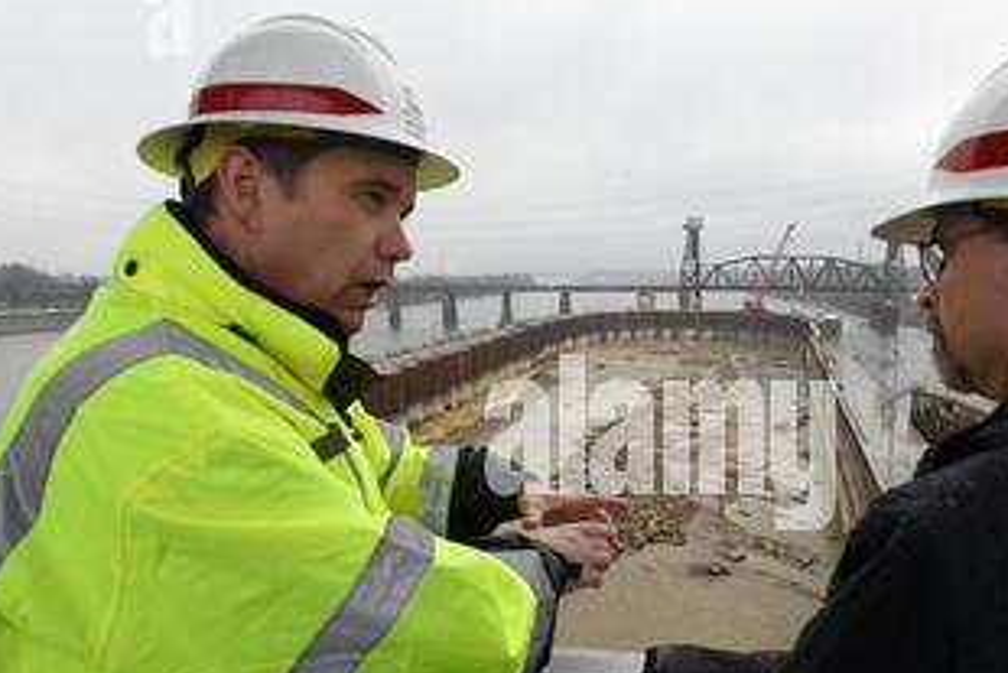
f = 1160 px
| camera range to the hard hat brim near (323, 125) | 0.97m |
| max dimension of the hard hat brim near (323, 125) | 0.29m |
